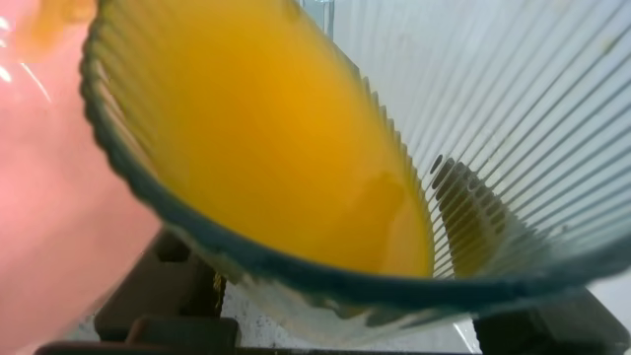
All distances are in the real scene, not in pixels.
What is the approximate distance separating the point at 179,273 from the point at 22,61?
0.11m

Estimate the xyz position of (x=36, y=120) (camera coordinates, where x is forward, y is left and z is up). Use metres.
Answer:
(0.121, 0.106, 0.023)

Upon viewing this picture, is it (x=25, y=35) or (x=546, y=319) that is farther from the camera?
(x=25, y=35)

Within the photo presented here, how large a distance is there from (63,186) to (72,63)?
0.159 feet

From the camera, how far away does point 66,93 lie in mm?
125

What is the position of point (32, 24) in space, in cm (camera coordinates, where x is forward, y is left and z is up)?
(11.5, 10.2, 5.7)

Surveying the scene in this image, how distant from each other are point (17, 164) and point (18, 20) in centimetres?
5.2

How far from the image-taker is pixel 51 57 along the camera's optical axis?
0.12m

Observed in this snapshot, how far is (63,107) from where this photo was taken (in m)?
0.12

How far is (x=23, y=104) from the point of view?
0.392 feet

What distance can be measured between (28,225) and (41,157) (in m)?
0.03

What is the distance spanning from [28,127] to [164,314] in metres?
0.10

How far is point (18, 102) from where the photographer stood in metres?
0.12

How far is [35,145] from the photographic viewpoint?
121 mm

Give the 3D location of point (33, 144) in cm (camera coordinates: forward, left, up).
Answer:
(12.1, 10.7, 1.4)

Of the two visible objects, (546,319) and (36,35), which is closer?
(546,319)

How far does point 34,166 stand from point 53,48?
0.04 meters

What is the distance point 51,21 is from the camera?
0.12 metres

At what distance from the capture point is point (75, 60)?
0.12 m

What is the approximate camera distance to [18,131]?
119 millimetres
